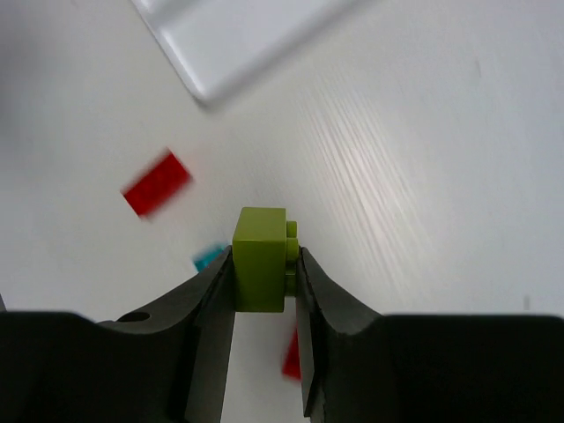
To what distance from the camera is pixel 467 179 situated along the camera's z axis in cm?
29.6

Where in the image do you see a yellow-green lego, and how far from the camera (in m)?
(260, 247), 0.123 m

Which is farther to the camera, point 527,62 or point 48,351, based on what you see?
point 527,62

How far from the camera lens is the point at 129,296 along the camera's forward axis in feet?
1.14

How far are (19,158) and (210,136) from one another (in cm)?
21.7

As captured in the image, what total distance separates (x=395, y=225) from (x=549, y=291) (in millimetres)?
137

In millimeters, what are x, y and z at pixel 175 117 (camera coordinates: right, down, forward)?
(-105, -98, 340)

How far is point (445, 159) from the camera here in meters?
0.30

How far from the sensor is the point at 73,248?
358 mm

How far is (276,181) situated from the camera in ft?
1.06

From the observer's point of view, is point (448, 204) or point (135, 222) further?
point (135, 222)

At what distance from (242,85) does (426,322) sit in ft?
1.07

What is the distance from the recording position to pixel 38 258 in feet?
1.20

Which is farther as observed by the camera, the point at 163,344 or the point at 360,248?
the point at 360,248

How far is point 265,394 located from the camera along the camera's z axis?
12.79 inches

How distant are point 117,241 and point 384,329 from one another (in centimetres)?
36.3

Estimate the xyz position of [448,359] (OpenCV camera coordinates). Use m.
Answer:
(0.015, 0.013, 0.032)

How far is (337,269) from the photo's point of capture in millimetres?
314
